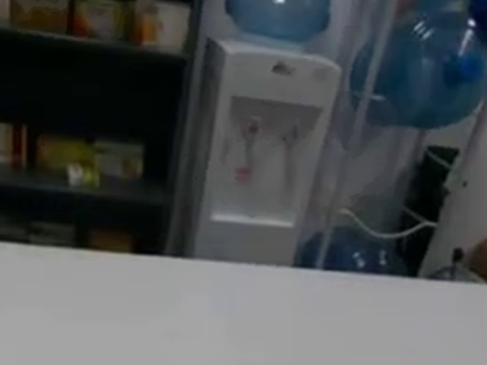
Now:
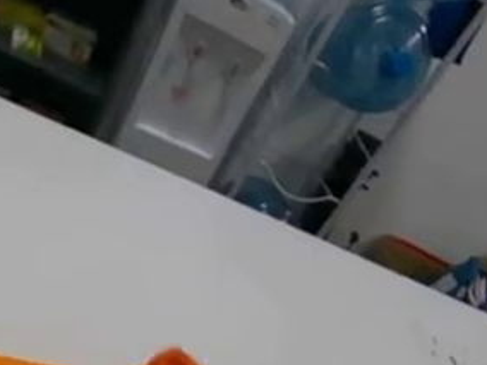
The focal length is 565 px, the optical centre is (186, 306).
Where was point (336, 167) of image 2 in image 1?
[414, 189]
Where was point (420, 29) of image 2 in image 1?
[470, 25]
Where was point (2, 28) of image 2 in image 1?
[56, 171]
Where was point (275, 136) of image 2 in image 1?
[341, 181]
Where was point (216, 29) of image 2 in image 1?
[265, 102]
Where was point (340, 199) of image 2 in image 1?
[436, 222]
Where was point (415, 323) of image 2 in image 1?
out of view
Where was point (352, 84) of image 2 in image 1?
[413, 104]
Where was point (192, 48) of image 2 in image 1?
[247, 127]
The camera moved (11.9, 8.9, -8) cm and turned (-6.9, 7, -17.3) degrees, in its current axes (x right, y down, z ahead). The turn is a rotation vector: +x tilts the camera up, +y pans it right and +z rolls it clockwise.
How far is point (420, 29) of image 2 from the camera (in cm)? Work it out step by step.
Same point in image 1: (470, 25)
Lens distortion: small
Corrected for the turn = (470, 25) rotated by (6.9, -7, 17.3) degrees = (481, 46)
Disparity in x = 481 - 420 = 61 px
Pixels from centre = 481 - 186 = 295 px
Depth = (focal length * move right - pixels from centre * move ahead) / disparity = (565 * 11.9 - 295 * (-8)) / 61 = (6723.5 - (-2360)) / 61 = 9083.5 / 61 = 148.9 cm
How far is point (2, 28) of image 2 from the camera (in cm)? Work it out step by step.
Same point in image 1: (56, 171)
Lens distortion: small
Corrected for the turn = (56, 171) rotated by (6.9, -7, 17.3) degrees = (36, 45)
Disparity in x = 36 - 2 = 34 px
Pixels from centre = 36 - 186 = -150 px
Depth = (focal length * move right - pixels from centre * move ahead) / disparity = (565 * 11.9 - (-150) * (-8)) / 34 = (6723.5 - 1200) / 34 = 5523.5 / 34 = 162.5 cm
